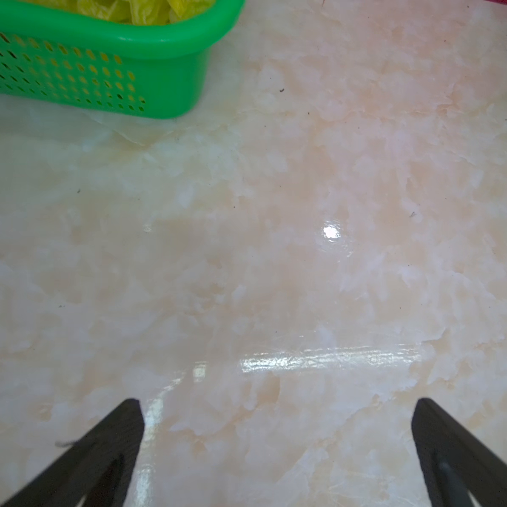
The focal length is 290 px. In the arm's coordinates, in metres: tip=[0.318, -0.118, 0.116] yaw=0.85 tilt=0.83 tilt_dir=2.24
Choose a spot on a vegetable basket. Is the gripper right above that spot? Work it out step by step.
Vegetable basket: at (11, 46)
Going straight down, the gripper lands at: (252, 386)
Offset right in the picture ≈ -0.150 m
Offset up in the picture ≈ 0.174 m
Picture right, in the arm's axes = (cos(yaw), sin(yaw)) = (cos(0.85), sin(0.85)) = (0.660, 0.751)
Picture up, in the arm's axes = (-sin(yaw), cos(yaw)) = (-0.751, 0.660)
Move = offset right · picture right + offset up · picture up = -0.150 · (0.660, 0.751) + 0.174 · (-0.751, 0.660) = (-0.230, 0.002) m
Target = tip + move = (0.318, -0.118) + (-0.230, 0.002) = (0.088, -0.116) m
Length of the move = √((-0.230)² + 0.002²) = 0.230 m
Lined up (within 0.02 m)? 0.230 ≥ 0.02, so no
